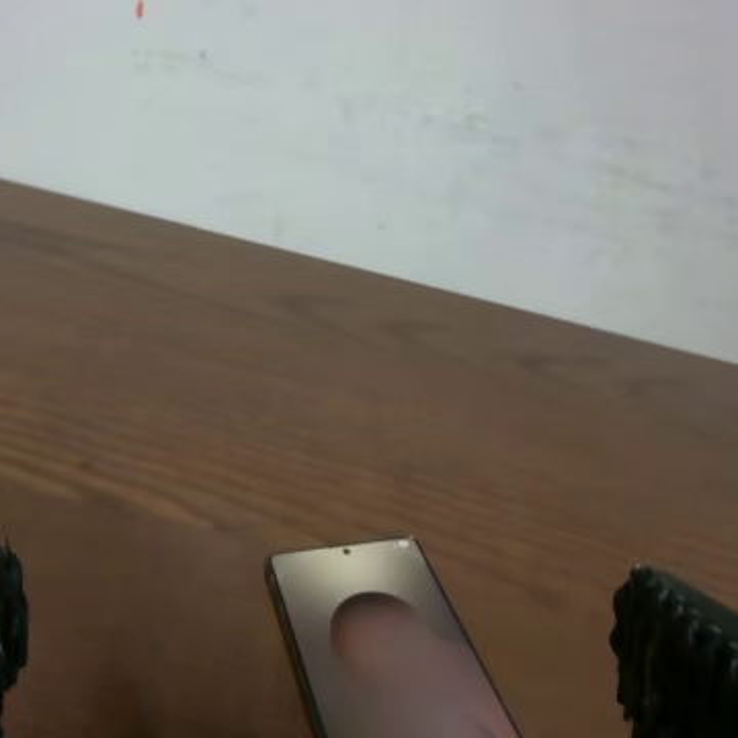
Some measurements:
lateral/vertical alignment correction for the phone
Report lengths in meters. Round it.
Right by 0.02 m and down by 0.15 m
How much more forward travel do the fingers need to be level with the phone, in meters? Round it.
0.11 m
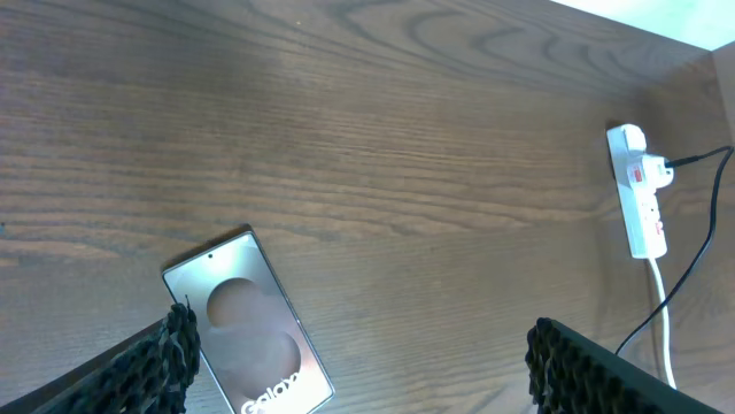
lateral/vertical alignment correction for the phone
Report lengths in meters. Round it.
Left by 0.09 m and down by 0.17 m
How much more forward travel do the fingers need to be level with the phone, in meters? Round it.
0.15 m
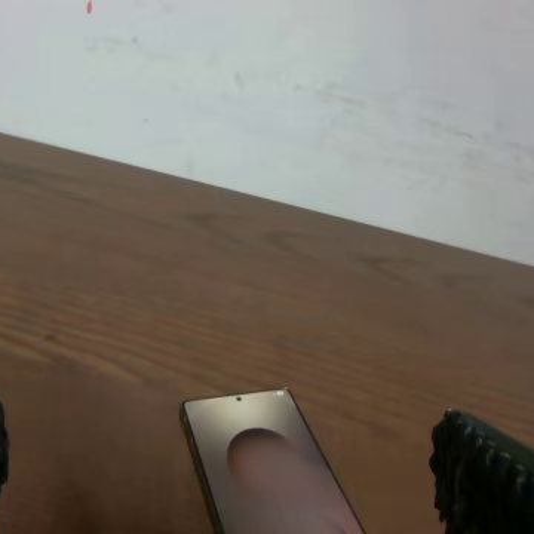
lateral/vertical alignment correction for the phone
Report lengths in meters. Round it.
Right by 0.02 m and down by 0.16 m
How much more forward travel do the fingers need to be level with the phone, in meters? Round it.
0.11 m
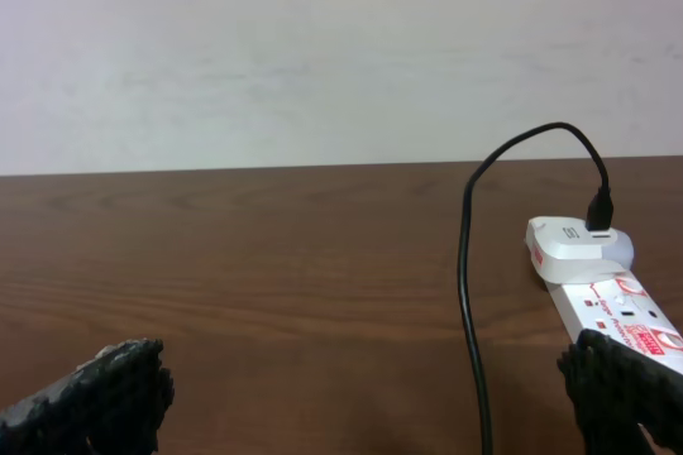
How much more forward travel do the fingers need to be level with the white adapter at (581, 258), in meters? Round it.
0.20 m
